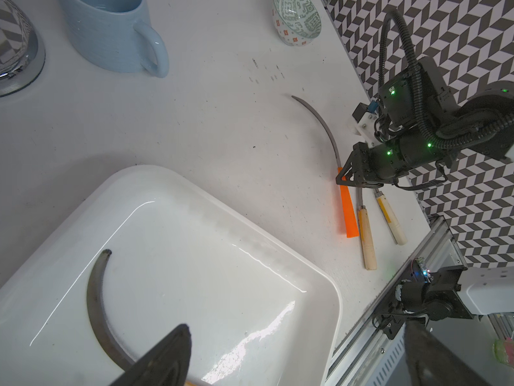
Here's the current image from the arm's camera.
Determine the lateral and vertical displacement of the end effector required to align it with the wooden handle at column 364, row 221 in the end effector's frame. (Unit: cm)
Move the gripper 17.5 cm right and 16.2 cm down.
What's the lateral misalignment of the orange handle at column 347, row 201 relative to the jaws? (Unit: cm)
My estimate is 13.0 cm right.
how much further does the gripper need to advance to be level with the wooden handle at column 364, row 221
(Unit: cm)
Roughly 36.0 cm ahead of the tips.
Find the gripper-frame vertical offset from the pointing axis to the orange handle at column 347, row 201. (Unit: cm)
The up/down offset of the orange handle at column 347, row 201 from the tool axis, in the gripper's own frame, is 11.3 cm down.
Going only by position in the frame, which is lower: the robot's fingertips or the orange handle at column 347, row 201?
In the frame, the robot's fingertips appear lower than the orange handle at column 347, row 201.
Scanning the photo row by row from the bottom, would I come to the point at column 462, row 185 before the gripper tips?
No.
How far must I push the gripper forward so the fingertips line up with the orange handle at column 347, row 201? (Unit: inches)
14.0 in along the approach axis.
